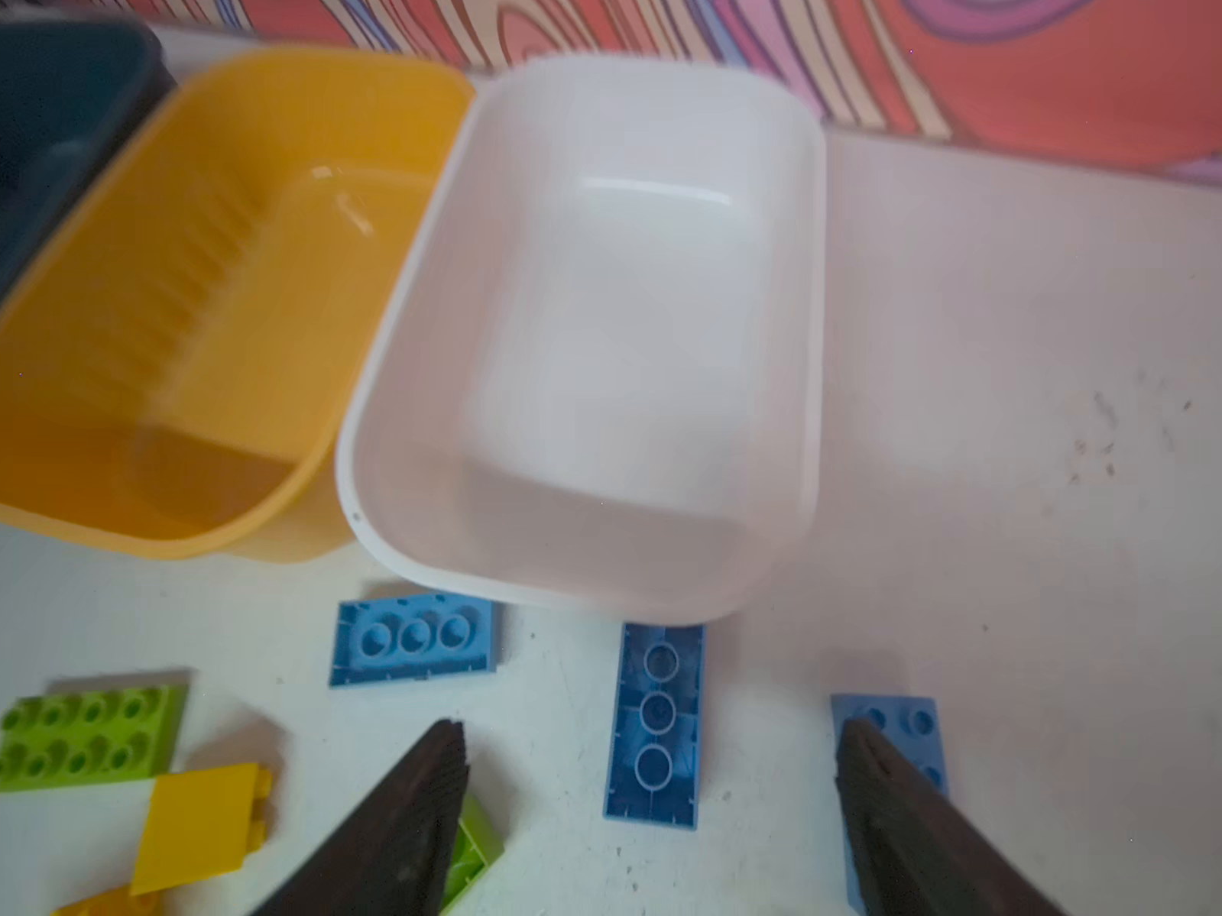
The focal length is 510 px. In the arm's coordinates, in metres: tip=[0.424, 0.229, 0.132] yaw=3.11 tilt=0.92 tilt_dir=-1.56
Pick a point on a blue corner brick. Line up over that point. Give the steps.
Blue corner brick: at (660, 669)
Going straight down, the gripper lands at: (654, 733)
Gap right in the image ~ 0.002 m
Gap up in the image ~ 0.020 m
Image right, in the arm's axes = (cos(yaw), sin(yaw)) = (cos(3.11), sin(3.11)) = (-1.000, 0.032)
Image up, in the arm's axes = (-sin(yaw), cos(yaw)) = (-0.032, -1.000)
Move = gap right * image right + gap up * image up = 0.002 * (-1.000, 0.032) + 0.020 * (-0.032, -1.000) = (-0.003, -0.020) m
Target = tip + move = (0.424, 0.229) + (-0.003, -0.020) = (0.421, 0.209) m
Distance to move = sqrt((-0.003)**2 + (-0.020)**2) = 0.02022 m
Lined up before moving (within 0.02 m)? 0.02022 >= 0.02, so no
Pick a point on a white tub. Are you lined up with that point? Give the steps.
White tub: at (578, 443)
Going straight down, the gripper lands at: (654, 733)
Gap right in the image ~ -0.035 m
Gap up in the image ~ 0.115 m
Image right, in the arm's axes = (cos(yaw), sin(yaw)) = (cos(3.11), sin(3.11)) = (-1.000, 0.032)
Image up, in the arm's axes = (-sin(yaw), cos(yaw)) = (-0.032, -1.000)
Move = gap right * image right + gap up * image up = -0.035 * (-1.000, 0.032) + 0.115 * (-0.032, -1.000) = (0.031, -0.116) m
Target = tip + move = (0.424, 0.229) + (0.031, -0.116) = (0.455, 0.113) m
Distance to move = sqrt(0.031**2 + (-0.116)**2) = 0.120 m
Lined up (within 0.02 m)? 0.120 >= 0.02, so no
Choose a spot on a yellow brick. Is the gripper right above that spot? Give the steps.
Yellow brick: at (202, 831)
Going straight down, the gripper lands at: (654, 733)
Gap right in the image ~ -0.156 m
Gap up in the image ~ -0.027 m
Image right, in the arm's axes = (cos(yaw), sin(yaw)) = (cos(3.11), sin(3.11)) = (-1.000, 0.032)
Image up, in the arm's axes = (-sin(yaw), cos(yaw)) = (-0.032, -1.000)
Move = gap right * image right + gap up * image up = -0.156 * (-1.000, 0.032) + (-0.027) * (-0.032, -1.000) = (0.157, 0.022) m
Target = tip + move = (0.424, 0.229) + (0.157, 0.022) = (0.581, 0.251) m
Distance to move = sqrt(0.157**2 + 0.022**2) = 0.159 m
Lined up (within 0.02 m)? 0.159 >= 0.02, so no
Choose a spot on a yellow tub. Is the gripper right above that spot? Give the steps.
Yellow tub: at (146, 395)
Going straight down, the gripper lands at: (654, 733)
Gap right in the image ~ -0.254 m
Gap up in the image ~ 0.145 m
Image right, in the arm's axes = (cos(yaw), sin(yaw)) = (cos(3.11), sin(3.11)) = (-1.000, 0.032)
Image up, in the arm's axes = (-sin(yaw), cos(yaw)) = (-0.032, -1.000)
Move = gap right * image right + gap up * image up = -0.254 * (-1.000, 0.032) + 0.145 * (-0.032, -1.000) = (0.249, -0.153) m
Target = tip + move = (0.424, 0.229) + (0.249, -0.153) = (0.673, 0.076) m
Distance to move = sqrt(0.249**2 + (-0.153)**2) = 0.292 m
Lined up (within 0.02 m)? 0.292 >= 0.02, so no
